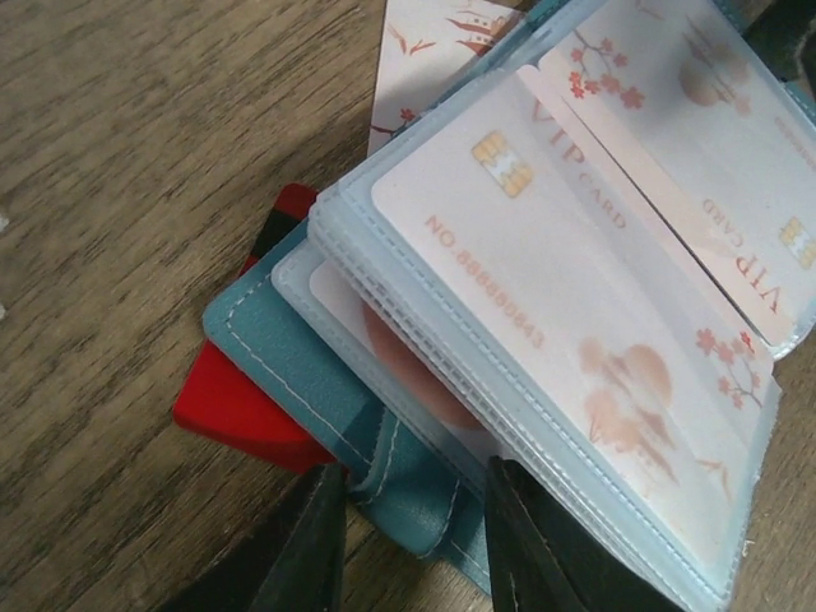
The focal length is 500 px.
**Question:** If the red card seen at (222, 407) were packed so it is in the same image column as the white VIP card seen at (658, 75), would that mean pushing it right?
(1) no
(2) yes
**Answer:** (2)

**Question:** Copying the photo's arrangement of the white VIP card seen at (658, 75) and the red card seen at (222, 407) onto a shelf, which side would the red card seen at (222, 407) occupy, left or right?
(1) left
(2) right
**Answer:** (1)

